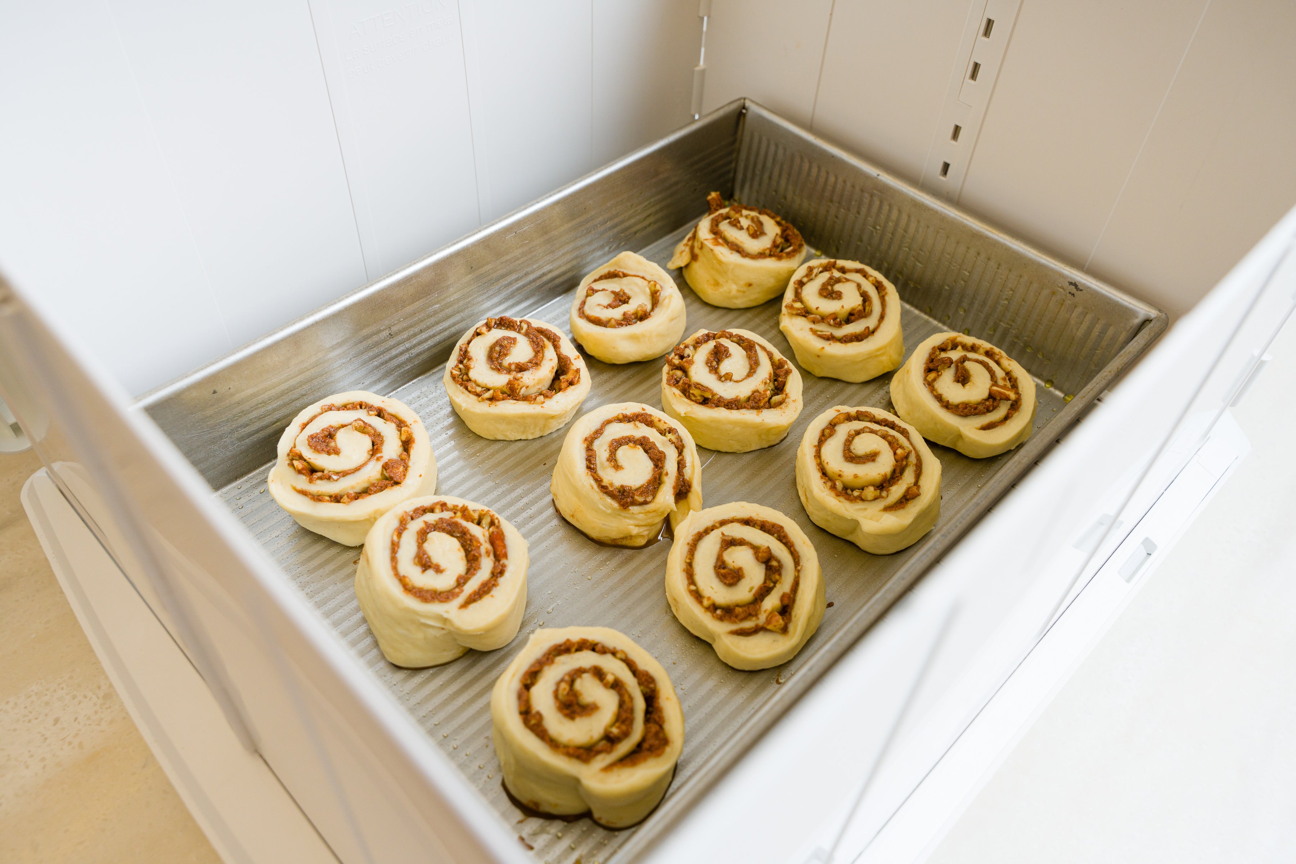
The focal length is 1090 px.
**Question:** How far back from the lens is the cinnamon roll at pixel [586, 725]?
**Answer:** ~0.382 m

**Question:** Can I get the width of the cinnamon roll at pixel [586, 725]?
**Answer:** ~0.067 m

